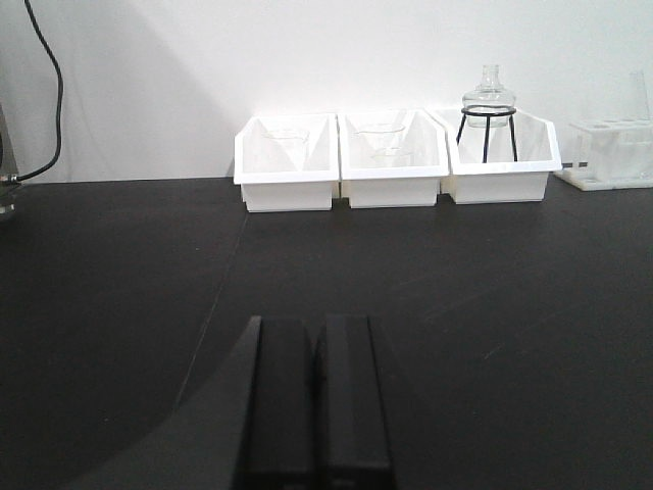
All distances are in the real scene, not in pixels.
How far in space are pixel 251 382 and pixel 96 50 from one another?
909 mm

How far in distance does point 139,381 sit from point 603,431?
33.4 cm

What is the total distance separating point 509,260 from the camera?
1.859 ft

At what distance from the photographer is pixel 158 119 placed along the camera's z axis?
908mm

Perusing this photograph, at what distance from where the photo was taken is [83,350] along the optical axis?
0.443 metres

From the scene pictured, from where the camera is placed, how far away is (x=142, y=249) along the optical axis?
643 millimetres

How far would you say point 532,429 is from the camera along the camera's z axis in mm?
336

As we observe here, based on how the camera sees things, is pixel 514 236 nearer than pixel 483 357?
No

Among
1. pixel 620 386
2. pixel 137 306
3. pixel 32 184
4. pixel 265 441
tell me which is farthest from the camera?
pixel 32 184

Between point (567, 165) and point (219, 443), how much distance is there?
0.942 metres

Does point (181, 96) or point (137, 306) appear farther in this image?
point (181, 96)

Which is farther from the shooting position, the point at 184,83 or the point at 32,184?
the point at 32,184

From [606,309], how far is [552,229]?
19.4cm

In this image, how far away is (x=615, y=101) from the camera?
90.2cm

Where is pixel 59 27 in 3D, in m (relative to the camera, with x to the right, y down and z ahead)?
(-0.425, -0.327, 0.843)

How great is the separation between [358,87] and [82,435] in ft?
2.307

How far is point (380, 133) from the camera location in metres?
0.834

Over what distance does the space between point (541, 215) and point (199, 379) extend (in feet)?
1.661

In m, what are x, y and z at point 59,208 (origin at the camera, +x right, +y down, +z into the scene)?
(-0.409, -0.025, 0.810)

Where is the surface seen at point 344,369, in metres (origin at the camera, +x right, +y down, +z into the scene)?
(0.005, 0.027, 0.093)

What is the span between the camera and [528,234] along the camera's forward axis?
24.91 inches

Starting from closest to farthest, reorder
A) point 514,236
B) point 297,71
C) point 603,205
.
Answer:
point 514,236 < point 603,205 < point 297,71

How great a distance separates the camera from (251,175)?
2.360 ft
